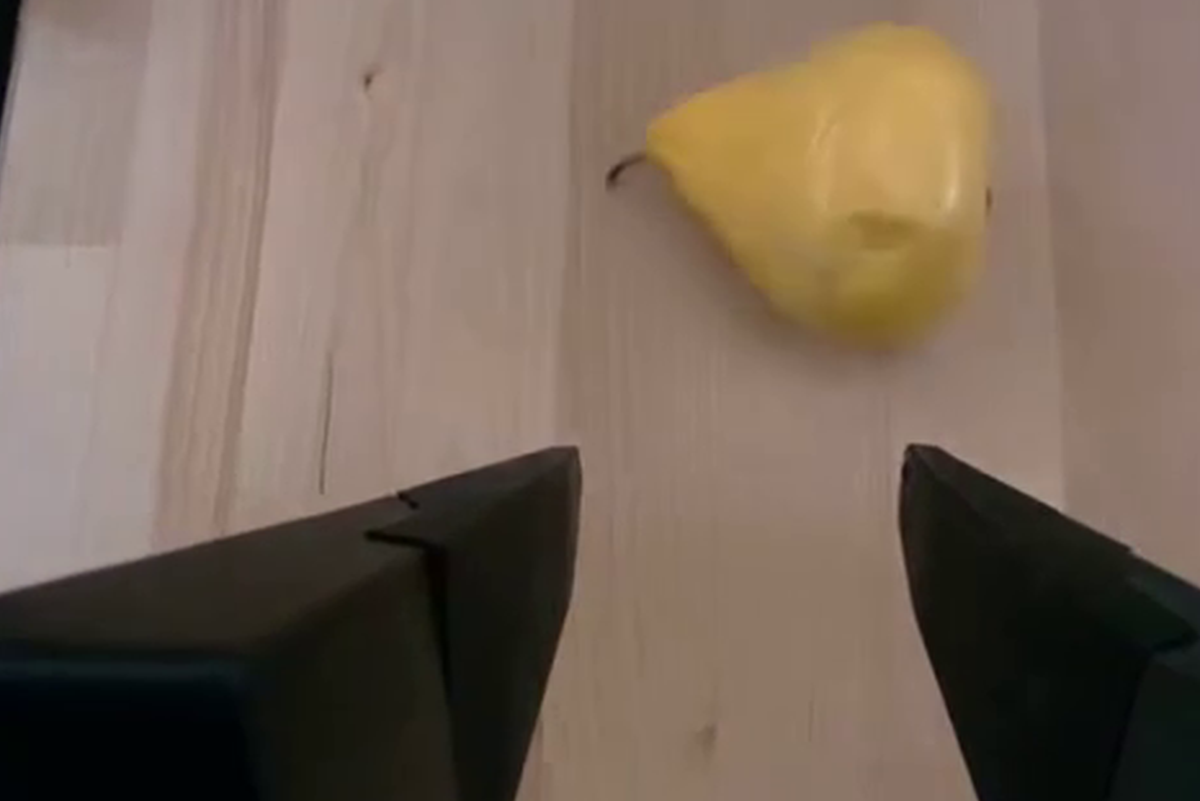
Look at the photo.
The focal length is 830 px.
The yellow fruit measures 2.8 inches across.
